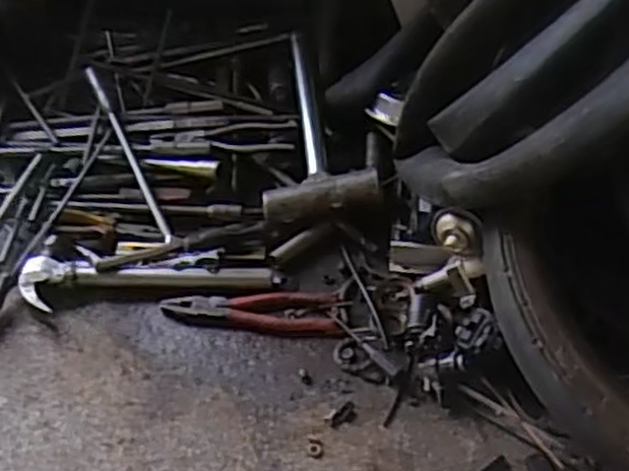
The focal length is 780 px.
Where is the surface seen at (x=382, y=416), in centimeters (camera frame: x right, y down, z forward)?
(7.0, 18.5, 79.6)

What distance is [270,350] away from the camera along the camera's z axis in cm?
85.6

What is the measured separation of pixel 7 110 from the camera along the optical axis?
43.86 inches

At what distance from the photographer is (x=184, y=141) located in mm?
1056

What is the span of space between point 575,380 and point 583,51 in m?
0.293

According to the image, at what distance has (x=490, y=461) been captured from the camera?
0.760 metres

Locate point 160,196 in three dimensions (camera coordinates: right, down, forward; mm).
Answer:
(-198, -50, 998)

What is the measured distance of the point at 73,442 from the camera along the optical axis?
2.547 feet

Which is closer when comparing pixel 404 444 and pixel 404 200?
pixel 404 444

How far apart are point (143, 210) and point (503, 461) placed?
0.524m

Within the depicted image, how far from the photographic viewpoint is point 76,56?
45.77 inches

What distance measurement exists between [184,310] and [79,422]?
6.67 inches

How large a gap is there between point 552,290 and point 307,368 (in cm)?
26.9

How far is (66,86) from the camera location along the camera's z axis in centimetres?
114.4

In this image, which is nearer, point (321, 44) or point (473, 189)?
point (473, 189)

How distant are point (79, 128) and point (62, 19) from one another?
0.188m

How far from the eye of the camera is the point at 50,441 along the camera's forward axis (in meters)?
0.778

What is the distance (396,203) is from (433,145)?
11.6 centimetres

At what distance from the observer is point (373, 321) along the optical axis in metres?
0.874

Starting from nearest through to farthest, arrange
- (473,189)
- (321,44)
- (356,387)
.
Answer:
(473,189), (356,387), (321,44)

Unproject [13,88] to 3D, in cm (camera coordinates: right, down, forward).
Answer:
(-43.2, -21.1, 112.2)

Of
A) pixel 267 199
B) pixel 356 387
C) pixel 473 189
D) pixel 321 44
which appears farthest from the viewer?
pixel 321 44

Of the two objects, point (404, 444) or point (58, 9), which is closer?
point (404, 444)
